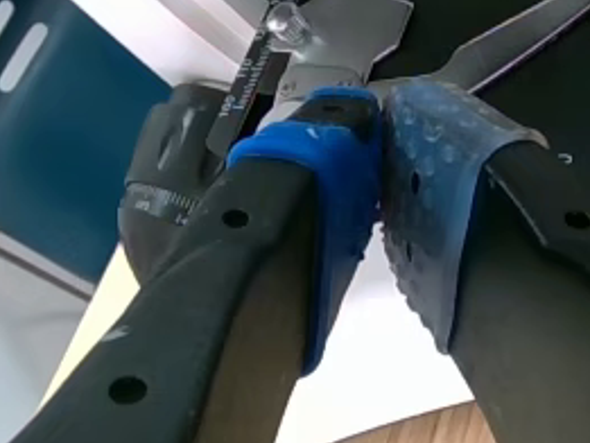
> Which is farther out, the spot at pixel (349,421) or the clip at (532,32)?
The spot at pixel (349,421).
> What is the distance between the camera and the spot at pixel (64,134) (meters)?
About 1.15 m.
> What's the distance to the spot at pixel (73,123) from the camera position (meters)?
About 1.15 m.
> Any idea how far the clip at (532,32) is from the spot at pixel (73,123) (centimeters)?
About 106 cm.
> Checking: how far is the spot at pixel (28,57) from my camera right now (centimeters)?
About 120 cm.
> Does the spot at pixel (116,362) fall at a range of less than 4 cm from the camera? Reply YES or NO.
NO.
